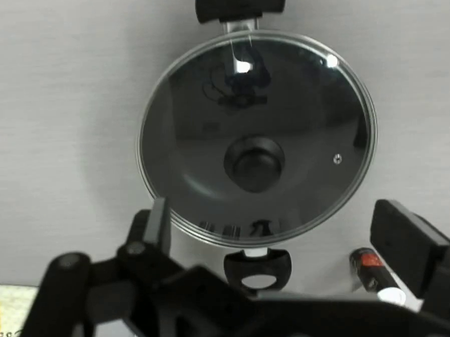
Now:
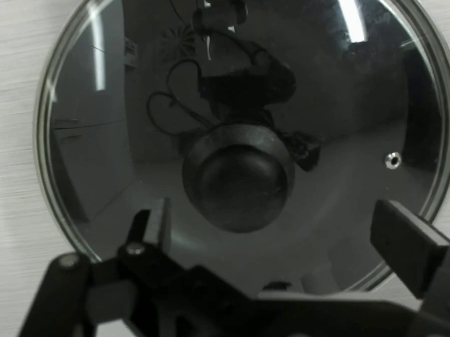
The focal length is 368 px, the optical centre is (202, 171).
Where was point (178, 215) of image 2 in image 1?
[204, 175]
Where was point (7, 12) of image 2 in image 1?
[96, 31]
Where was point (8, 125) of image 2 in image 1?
[89, 108]
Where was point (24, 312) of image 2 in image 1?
[88, 234]
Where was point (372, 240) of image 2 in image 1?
on the gripper
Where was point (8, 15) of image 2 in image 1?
[97, 33]
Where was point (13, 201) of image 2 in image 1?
[88, 159]
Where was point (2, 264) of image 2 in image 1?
[75, 201]
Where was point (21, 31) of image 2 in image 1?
[105, 45]
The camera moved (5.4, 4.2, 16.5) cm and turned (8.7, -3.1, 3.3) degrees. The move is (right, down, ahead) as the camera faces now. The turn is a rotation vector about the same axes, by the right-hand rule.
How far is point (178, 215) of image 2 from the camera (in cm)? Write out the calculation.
Same point in image 1: (204, 175)
Lens distortion: small
Without the rotation = (204, 175) rotated by (-8.7, 3.1, -3.3) degrees = (226, 231)
Parallax in x = 226 - 178 = 48 px
Pixels from centre = 226 - 202 = 24 px
Depth = (focal length * move right - pixels from centre * move ahead) / parallax = (368 * 5.4 - 24 * 16.5) / 48 = (1987.2 - 396) / 48 = 1591.2 / 48 = 33.1 cm
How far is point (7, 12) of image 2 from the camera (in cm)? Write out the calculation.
Same point in image 1: (96, 31)
Lens distortion: small
Without the rotation = (96, 31) rotated by (-8.7, 3.1, -3.3) degrees = (115, 99)
Parallax in x = 115 - 7 = 108 px
Pixels from centre = 115 - 202 = -87 px
Depth = (focal length * move right - pixels from centre * move ahead) / parallax = (368 * 5.4 - (-87) * 16.5) / 108 = (1987.2 - (-1435.5)) / 108 = 3422.7 / 108 = 31.7 cm
